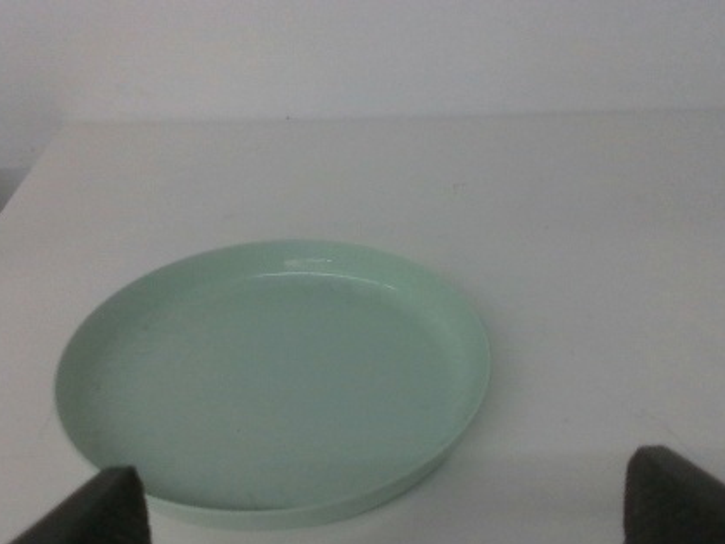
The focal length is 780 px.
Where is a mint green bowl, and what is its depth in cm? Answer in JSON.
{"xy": [274, 373], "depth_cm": 34.7}
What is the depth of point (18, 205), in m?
0.497
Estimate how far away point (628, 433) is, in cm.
31.2
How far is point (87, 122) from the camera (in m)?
0.595
